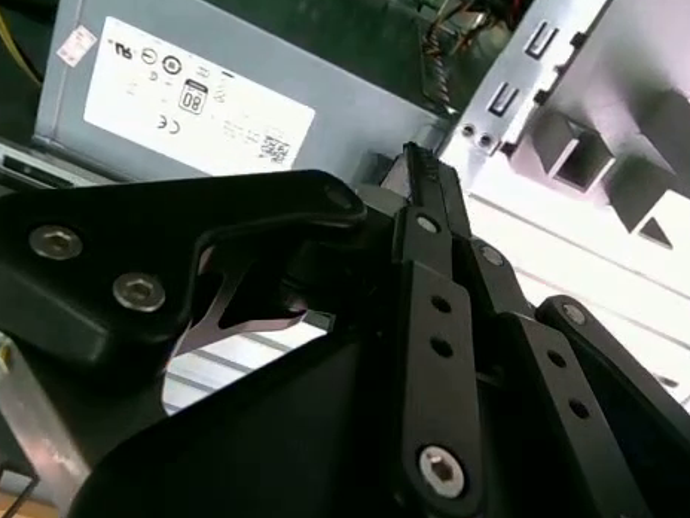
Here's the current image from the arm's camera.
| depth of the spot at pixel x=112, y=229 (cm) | 8.5 |
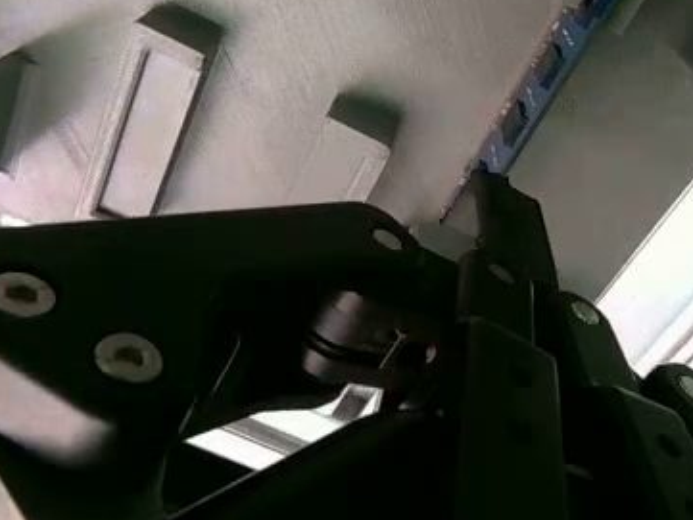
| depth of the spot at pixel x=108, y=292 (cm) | 8.6 |
